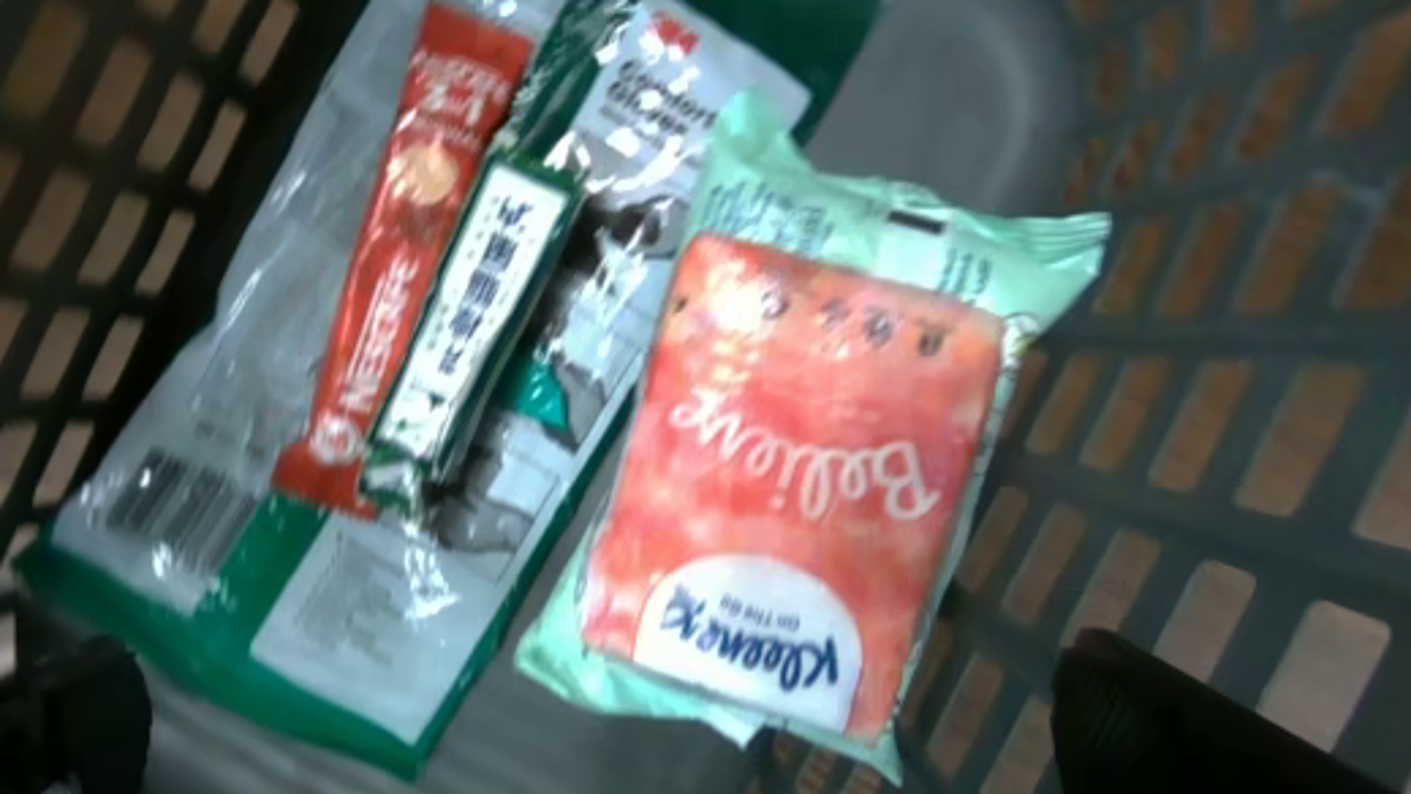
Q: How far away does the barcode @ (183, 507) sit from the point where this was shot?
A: From the look of it, the barcode @ (183, 507) is 267 millimeters from the camera.
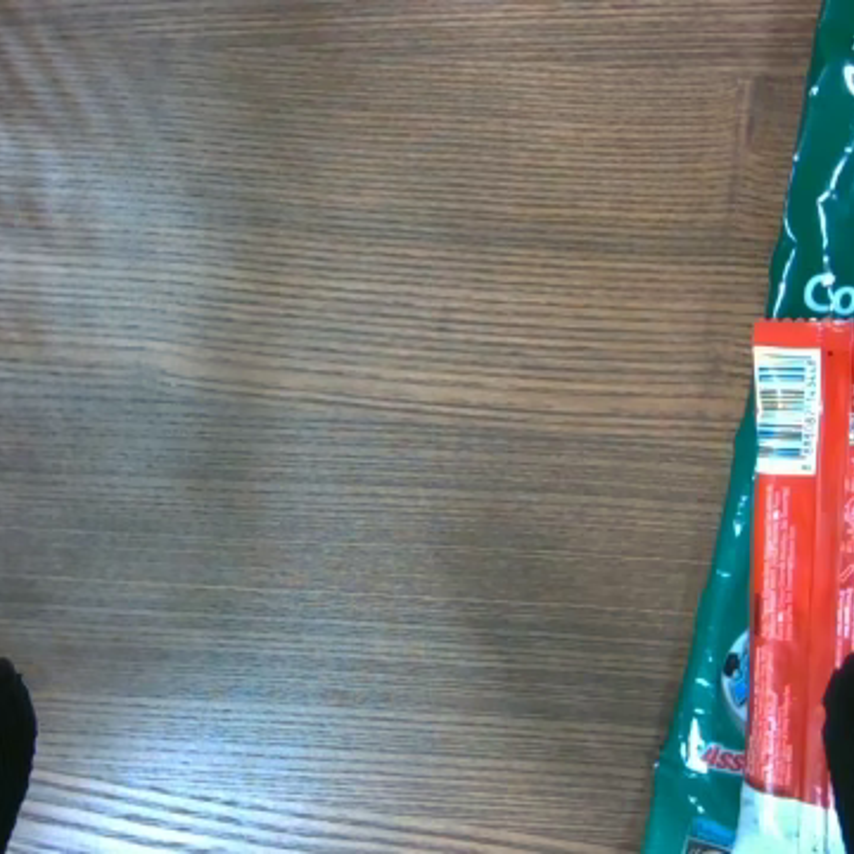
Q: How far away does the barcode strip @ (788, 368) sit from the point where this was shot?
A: From the look of it, the barcode strip @ (788, 368) is 193 millimeters from the camera.
